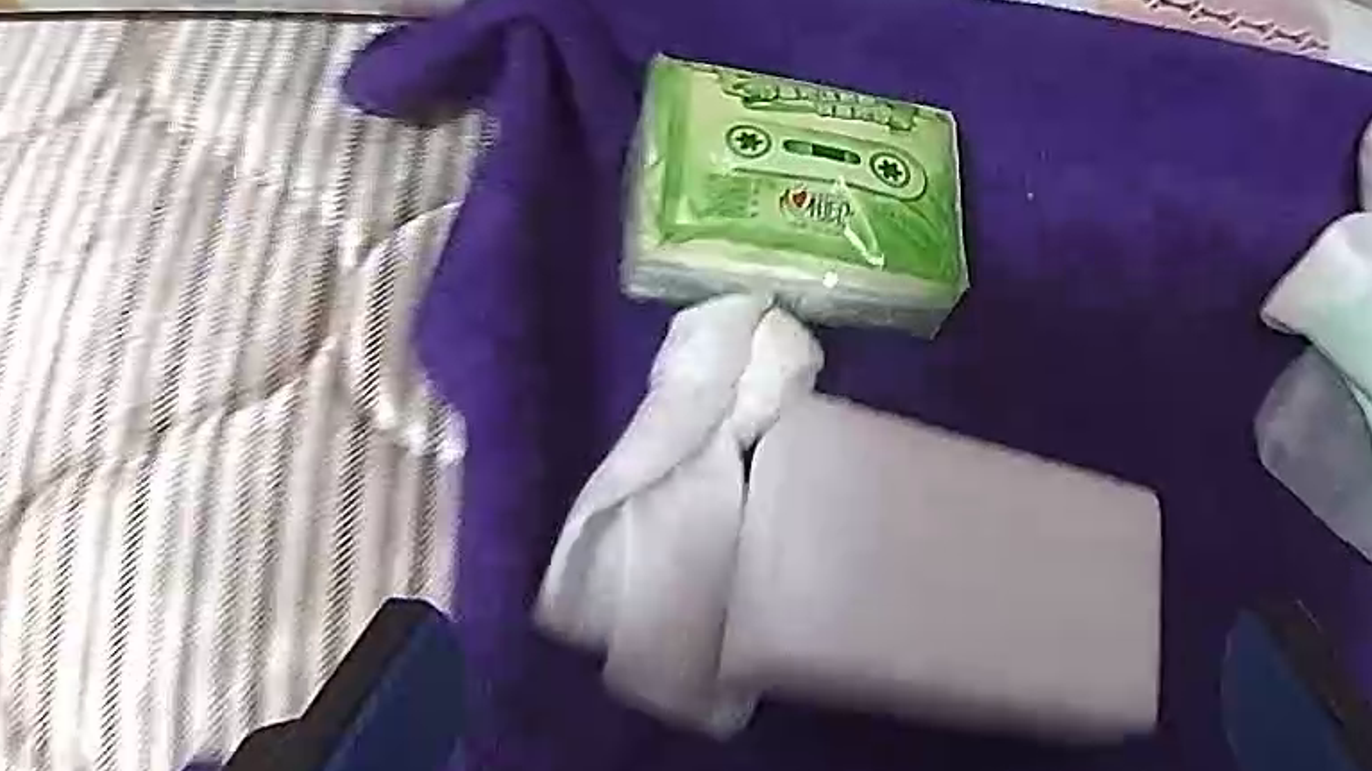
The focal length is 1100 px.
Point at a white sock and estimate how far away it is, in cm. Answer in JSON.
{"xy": [671, 492], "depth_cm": 20.0}
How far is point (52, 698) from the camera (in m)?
0.170
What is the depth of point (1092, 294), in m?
0.278
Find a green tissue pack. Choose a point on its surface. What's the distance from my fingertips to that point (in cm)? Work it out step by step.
Where the fingertips would meet: pixel (846, 607), depth ≈ 13.1 cm
Green tissue pack: pixel (800, 206), depth ≈ 23.5 cm
Ahead = object depth - fingertip depth = 23.5 - 13.1 = 10.4 cm
Right of the fingertips ≈ -1.0 cm
Down from the fingertips ≈ -5.9 cm
Distance = sqrt(ahead^2 + right^2 + down^2) = sqrt(10.4^2 + (-1.0)^2 + (-5.9)^2) = 12.0 cm
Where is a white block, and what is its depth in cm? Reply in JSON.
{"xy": [957, 582], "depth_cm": 19.1}
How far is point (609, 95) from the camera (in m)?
0.246
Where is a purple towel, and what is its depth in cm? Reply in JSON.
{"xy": [1100, 188], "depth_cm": 29.5}
